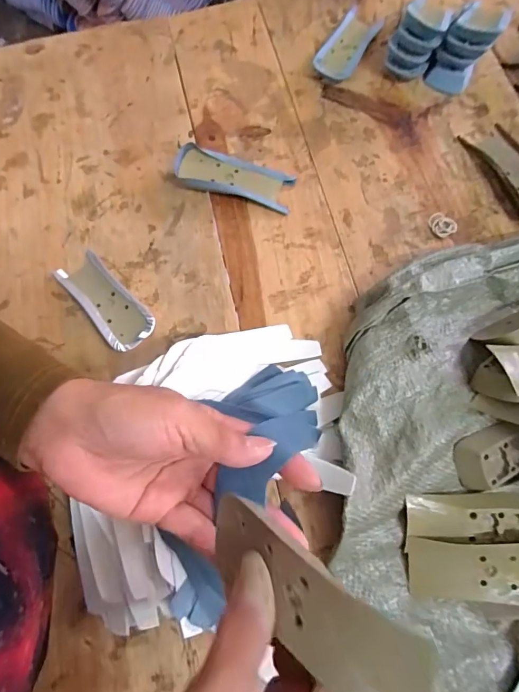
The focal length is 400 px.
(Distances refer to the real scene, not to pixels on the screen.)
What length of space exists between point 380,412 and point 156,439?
7.83 inches

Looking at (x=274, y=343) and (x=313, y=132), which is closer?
(x=274, y=343)

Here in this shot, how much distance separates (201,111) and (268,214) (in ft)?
0.519

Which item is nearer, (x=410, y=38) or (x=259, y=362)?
(x=259, y=362)

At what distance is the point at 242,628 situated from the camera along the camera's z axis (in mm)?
173

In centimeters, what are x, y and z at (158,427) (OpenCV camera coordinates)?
(-5.3, 4.1, 20.8)

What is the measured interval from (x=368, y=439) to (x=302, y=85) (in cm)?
40.3

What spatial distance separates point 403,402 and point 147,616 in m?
0.257

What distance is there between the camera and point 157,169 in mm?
414

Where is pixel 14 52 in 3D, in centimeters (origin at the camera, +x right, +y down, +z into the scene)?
(-30.4, -36.5, 43.7)

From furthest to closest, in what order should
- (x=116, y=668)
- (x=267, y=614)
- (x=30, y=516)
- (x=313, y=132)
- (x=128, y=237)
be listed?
1. (x=313, y=132)
2. (x=128, y=237)
3. (x=116, y=668)
4. (x=30, y=516)
5. (x=267, y=614)

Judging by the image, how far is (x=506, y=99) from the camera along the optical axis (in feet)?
1.478

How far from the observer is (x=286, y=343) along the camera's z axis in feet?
1.229

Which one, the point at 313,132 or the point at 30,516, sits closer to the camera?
the point at 30,516

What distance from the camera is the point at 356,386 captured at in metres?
0.339

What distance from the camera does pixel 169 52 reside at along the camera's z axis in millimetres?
453

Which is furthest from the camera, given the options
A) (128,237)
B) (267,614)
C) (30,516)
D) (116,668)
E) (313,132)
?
(313,132)

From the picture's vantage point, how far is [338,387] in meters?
0.367

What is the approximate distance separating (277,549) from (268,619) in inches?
0.99

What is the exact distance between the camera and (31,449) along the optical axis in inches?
8.10

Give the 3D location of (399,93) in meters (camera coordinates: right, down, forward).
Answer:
(0.161, -0.296, 0.448)

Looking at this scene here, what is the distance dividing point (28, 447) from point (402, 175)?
0.422 metres

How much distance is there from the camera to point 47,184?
40.1 cm
